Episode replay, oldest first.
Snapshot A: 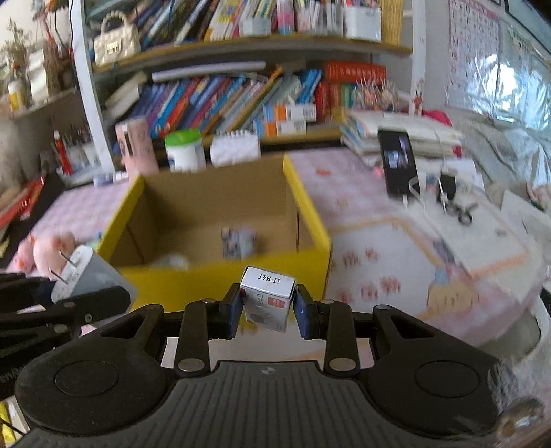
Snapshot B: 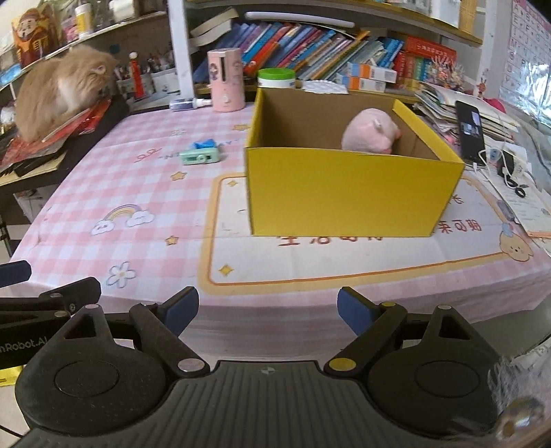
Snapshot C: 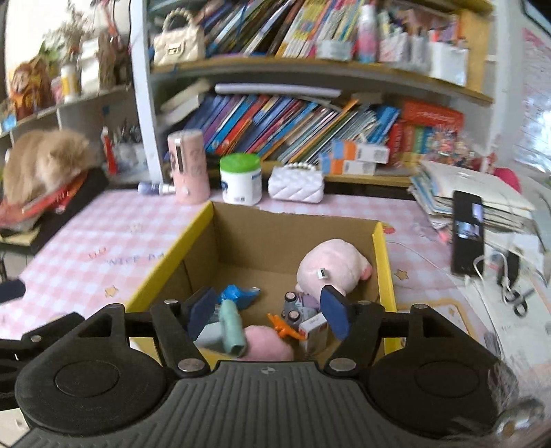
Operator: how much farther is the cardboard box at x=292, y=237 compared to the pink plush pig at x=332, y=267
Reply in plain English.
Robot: Subtracting the depth of the pink plush pig at x=332, y=267 from that of the cardboard box at x=292, y=237 gives 79 mm.
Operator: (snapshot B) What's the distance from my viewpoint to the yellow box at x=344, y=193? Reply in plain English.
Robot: In camera coordinates, the yellow box at x=344, y=193 has a depth of 260 mm.
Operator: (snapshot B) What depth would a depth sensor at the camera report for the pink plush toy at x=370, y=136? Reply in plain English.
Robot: The distance between the lens and the pink plush toy at x=370, y=136 is 338 mm.
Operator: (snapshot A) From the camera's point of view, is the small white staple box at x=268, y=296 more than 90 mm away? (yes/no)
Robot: Yes
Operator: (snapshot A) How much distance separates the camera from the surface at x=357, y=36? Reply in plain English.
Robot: The surface at x=357, y=36 appears at a camera distance of 520 mm.
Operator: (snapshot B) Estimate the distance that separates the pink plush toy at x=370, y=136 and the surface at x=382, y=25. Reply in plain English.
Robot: The actual distance between the pink plush toy at x=370, y=136 and the surface at x=382, y=25 is close to 667 mm.
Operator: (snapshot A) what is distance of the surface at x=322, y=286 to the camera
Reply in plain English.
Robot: The surface at x=322, y=286 is at a depth of 259 mm.
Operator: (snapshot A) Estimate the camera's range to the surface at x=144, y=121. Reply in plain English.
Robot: The camera sees the surface at x=144, y=121 at a depth of 547 mm.
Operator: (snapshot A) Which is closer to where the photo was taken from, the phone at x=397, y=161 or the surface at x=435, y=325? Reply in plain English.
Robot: In the comparison between the phone at x=397, y=161 and the surface at x=435, y=325, the closer to the camera is the surface at x=435, y=325.
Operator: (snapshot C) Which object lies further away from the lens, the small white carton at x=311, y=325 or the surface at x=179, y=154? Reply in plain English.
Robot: Measured from the camera, the farther of the small white carton at x=311, y=325 and the surface at x=179, y=154 is the surface at x=179, y=154.
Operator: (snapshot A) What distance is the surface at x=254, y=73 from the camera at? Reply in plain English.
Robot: Relative to the camera, the surface at x=254, y=73 sits at a depth of 644 mm.
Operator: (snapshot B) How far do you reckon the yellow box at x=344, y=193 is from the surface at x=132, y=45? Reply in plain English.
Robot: The distance of the yellow box at x=344, y=193 from the surface at x=132, y=45 is about 1039 mm.
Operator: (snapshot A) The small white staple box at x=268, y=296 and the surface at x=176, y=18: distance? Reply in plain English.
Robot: The segment joining the small white staple box at x=268, y=296 and the surface at x=176, y=18 has a length of 743 mm.
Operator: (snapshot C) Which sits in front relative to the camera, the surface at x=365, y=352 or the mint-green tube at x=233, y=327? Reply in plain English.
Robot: For the surface at x=365, y=352 versus the mint-green tube at x=233, y=327, closer to the camera is the surface at x=365, y=352.
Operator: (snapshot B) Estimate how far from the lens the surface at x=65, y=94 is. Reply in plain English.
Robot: The surface at x=65, y=94 has a depth from the camera of 475 mm.
